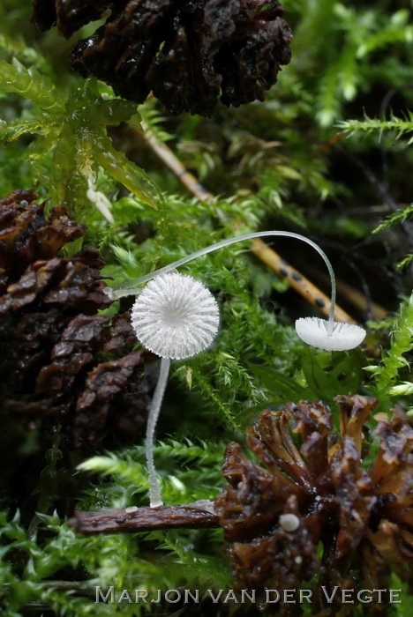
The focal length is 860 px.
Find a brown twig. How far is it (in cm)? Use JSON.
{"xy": [257, 244], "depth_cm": 7.1}
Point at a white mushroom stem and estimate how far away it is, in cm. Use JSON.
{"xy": [226, 243], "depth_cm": 5.6}
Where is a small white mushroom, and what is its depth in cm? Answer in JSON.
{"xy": [170, 338], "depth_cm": 5.1}
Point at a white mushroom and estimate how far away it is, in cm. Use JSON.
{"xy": [328, 338], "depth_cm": 5.4}
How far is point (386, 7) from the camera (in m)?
0.091
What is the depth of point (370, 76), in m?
0.088
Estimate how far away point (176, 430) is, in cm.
5.8
